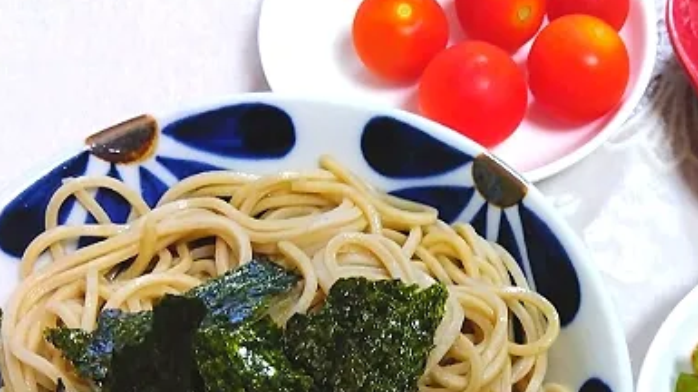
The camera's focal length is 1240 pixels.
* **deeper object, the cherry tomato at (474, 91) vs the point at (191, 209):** the cherry tomato at (474, 91)
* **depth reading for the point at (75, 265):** 10.3 inches
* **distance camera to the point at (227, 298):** 9.8 inches
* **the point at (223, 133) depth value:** 10.7 inches
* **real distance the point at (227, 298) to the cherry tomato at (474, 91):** 3.8 inches
